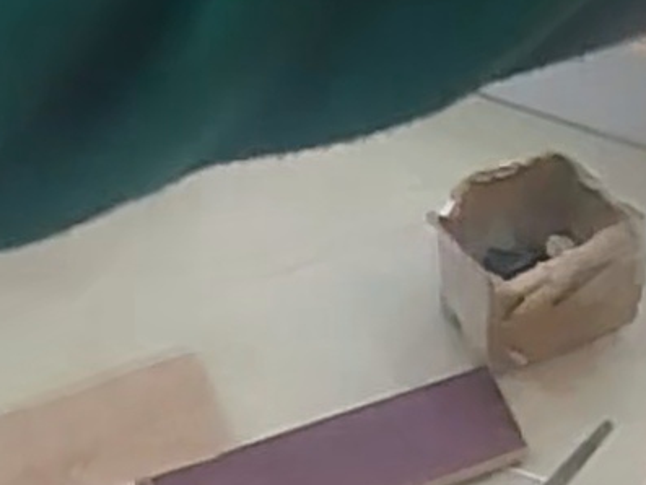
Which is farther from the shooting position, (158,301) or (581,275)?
(158,301)

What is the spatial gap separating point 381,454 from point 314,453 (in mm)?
48

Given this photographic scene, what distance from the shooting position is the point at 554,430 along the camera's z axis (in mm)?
884

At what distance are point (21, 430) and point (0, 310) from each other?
132 mm

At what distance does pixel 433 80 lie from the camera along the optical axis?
7.47 inches

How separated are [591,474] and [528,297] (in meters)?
0.14

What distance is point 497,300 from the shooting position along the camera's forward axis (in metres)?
0.86

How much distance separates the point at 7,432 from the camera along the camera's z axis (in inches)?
37.29

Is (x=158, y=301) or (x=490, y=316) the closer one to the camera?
(x=490, y=316)

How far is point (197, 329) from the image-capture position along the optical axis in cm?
101.8

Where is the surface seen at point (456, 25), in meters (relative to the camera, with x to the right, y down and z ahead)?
(0.019, -0.031, 0.177)

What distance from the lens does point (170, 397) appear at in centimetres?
93.5

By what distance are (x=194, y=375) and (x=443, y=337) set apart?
0.20 metres

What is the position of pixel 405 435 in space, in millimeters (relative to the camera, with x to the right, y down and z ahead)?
(60, 141, 886)

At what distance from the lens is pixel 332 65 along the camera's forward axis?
18.7 centimetres

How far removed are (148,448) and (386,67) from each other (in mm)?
757

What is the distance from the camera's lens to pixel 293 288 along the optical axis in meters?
1.01

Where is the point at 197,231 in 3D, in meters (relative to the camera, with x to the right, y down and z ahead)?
(-0.101, -0.008, 1.032)

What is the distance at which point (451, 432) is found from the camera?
0.89 metres

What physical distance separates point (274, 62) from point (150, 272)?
2.815 ft
